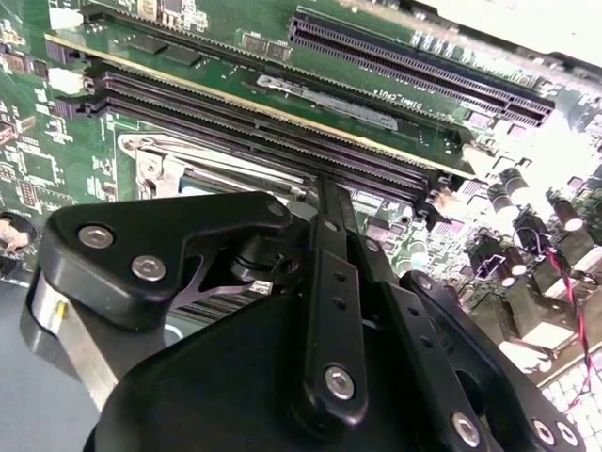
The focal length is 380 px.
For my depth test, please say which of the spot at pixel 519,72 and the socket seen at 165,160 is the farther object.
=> The socket seen at 165,160
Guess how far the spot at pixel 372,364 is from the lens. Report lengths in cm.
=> Roughly 7.9 cm
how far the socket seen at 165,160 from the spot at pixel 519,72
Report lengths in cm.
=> Roughly 13.8 cm
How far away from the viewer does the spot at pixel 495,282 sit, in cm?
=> Roughly 18.3 cm
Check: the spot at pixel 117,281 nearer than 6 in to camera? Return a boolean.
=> True
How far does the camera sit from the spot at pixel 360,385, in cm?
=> Roughly 6.3 cm
